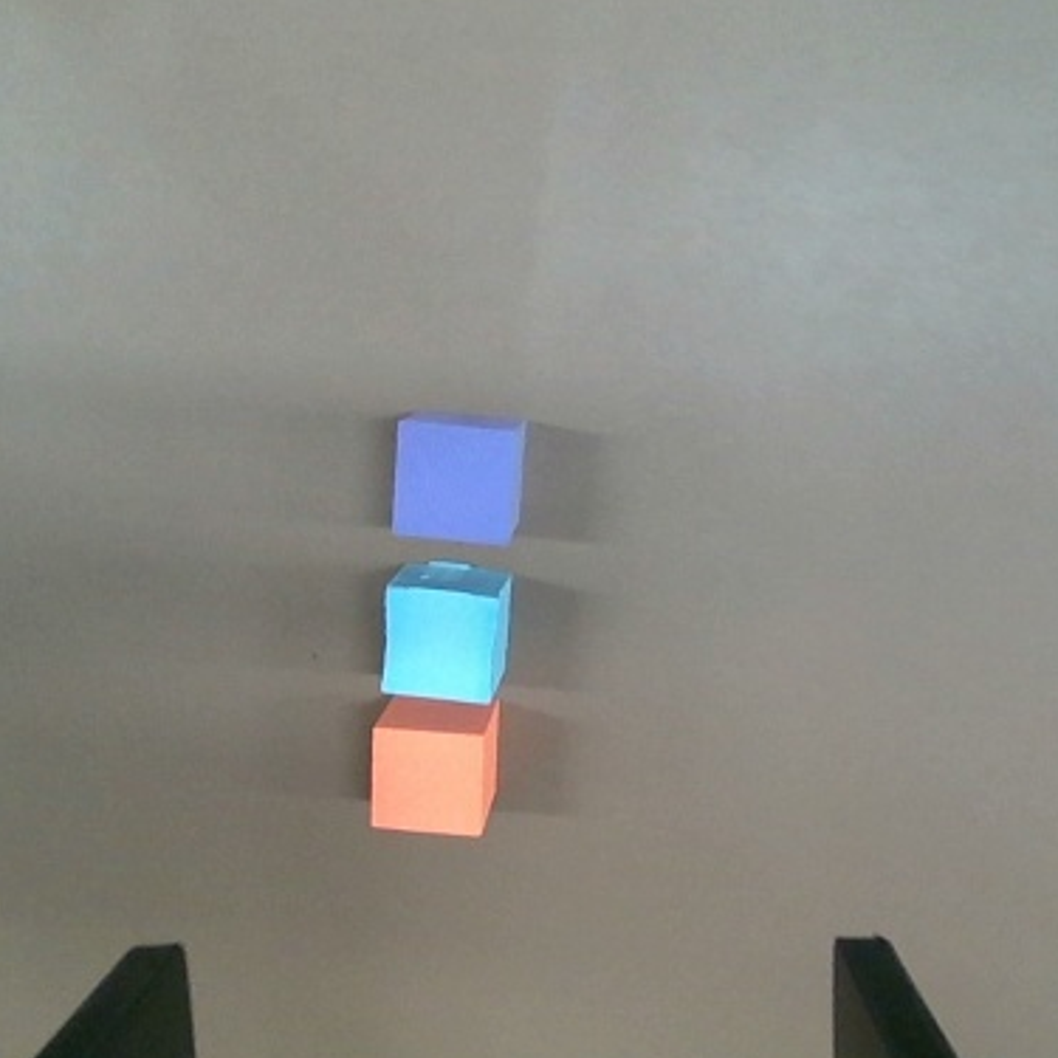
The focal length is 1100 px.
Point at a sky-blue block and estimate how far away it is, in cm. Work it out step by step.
Position in the image: (444, 605)
Endpoints: (388, 627), (506, 636)
Size in pixels = sqrt((506 - 388)^2 + (636 - 627)^2) = 118 px
Real size ≈ 6.3 cm
Depth = focal length * real size / size in pixels = 1100 * 6.3 / 118 = 58.7 cm
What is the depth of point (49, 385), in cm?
62.3
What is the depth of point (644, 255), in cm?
58.4
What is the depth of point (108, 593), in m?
0.651
